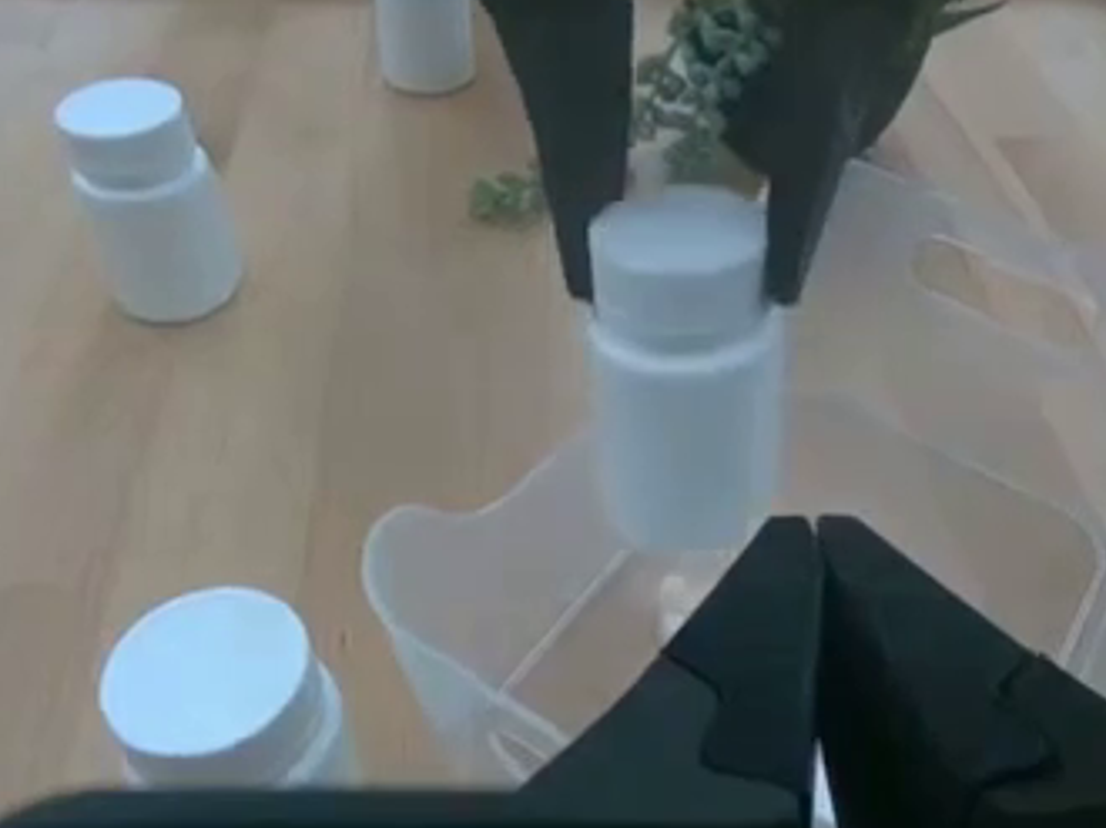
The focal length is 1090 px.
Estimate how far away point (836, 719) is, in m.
0.092
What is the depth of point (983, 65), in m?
0.559
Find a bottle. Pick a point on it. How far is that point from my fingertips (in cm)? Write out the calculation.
Where the fingertips would meet: pixel (822, 588), depth ≈ 10.9 cm
Bottle: pixel (139, 165), depth ≈ 32.6 cm
Ahead = object depth - fingertip depth = 32.6 - 10.9 = 21.7 cm
Right of the fingertips ≈ -18.4 cm
Down from the fingertips ≈ -9.0 cm
Distance = sqrt(ahead^2 + right^2 + down^2) = sqrt(21.7^2 + (-18.4)^2 + (-9.0)^2) = 29.8 cm
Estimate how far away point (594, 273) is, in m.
0.213
